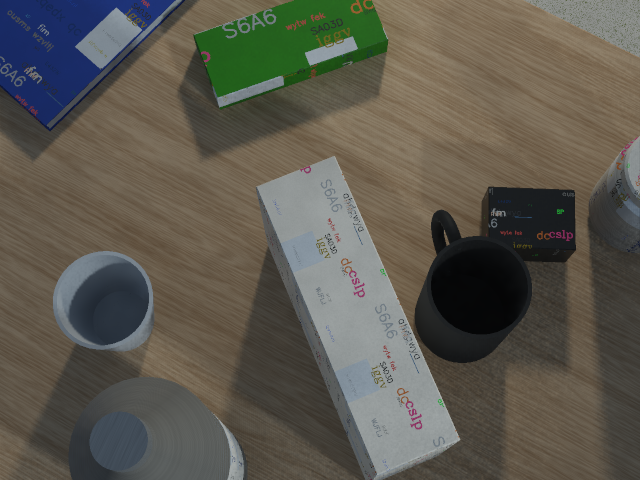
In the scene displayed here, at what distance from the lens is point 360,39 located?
92.6 centimetres

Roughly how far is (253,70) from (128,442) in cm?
44.1

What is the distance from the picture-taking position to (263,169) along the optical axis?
92.3 centimetres

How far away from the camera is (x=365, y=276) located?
73.5 centimetres

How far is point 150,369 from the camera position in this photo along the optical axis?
87.9 cm

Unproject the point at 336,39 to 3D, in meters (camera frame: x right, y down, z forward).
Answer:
(0.014, -0.171, 0.926)

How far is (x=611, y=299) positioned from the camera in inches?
35.10

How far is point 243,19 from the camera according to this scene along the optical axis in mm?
932

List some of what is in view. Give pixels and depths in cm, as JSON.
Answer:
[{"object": "bottle", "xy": [152, 436], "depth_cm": 57.5}]

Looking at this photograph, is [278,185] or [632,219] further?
[632,219]

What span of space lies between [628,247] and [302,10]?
33.9 centimetres

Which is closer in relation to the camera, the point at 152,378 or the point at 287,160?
the point at 152,378

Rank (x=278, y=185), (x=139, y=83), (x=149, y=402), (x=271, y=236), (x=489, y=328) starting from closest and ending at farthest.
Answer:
(x=149, y=402) < (x=278, y=185) < (x=271, y=236) < (x=489, y=328) < (x=139, y=83)

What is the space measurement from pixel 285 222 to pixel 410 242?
0.620 ft

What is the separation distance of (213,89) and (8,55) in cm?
18.3

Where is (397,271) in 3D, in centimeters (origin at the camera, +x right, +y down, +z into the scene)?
(6.4, 2.6, 89.9)

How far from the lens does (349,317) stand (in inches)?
28.65

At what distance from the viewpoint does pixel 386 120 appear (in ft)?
3.064
